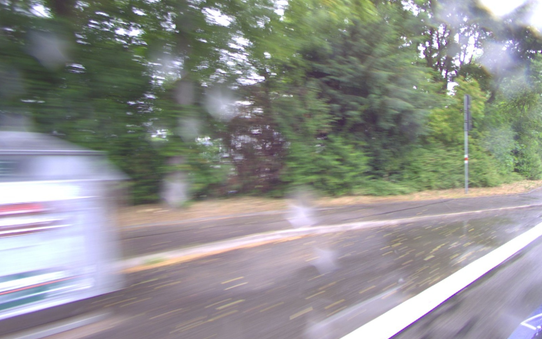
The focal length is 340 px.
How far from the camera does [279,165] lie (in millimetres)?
9187

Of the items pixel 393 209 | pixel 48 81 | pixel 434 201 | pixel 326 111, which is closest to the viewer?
pixel 48 81

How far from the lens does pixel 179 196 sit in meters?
7.50

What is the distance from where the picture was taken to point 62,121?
5.80 m

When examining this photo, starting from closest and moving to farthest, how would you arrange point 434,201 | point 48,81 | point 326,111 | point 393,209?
point 48,81 < point 393,209 < point 326,111 < point 434,201

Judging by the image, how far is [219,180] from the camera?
8486 mm

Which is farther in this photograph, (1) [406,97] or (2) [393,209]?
(1) [406,97]

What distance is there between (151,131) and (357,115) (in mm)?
5783

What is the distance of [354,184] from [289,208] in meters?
2.94

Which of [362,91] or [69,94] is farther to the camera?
[362,91]

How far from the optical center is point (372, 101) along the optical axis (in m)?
9.64

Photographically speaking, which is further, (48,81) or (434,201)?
(434,201)

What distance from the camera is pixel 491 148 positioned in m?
15.0

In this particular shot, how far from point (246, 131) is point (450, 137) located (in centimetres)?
820

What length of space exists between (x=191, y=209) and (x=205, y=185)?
1.49 m

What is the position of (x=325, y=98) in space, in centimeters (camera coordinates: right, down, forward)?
(173, -216, 1070)

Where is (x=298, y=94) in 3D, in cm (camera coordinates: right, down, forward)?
(87, -225, 1049)

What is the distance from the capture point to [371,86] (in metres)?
10.2

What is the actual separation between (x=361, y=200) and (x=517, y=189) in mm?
8575

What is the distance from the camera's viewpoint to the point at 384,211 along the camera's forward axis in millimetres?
8317

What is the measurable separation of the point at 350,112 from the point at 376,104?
862mm

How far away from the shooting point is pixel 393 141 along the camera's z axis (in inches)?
453

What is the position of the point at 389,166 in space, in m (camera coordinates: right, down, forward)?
(3.92, -0.10, 11.30)
